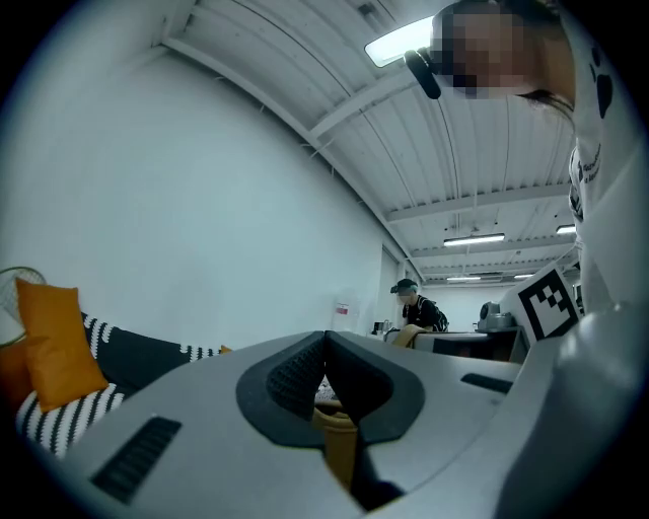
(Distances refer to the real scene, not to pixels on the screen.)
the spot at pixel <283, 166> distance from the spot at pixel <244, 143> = 0.44 m.
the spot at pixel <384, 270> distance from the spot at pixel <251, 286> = 3.13 m.
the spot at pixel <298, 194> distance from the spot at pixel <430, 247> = 3.94 m.
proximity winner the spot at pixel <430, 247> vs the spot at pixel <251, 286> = The spot at pixel <251, 286>.
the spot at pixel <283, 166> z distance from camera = 1.41 m.
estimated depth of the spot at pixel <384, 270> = 3.51 m.
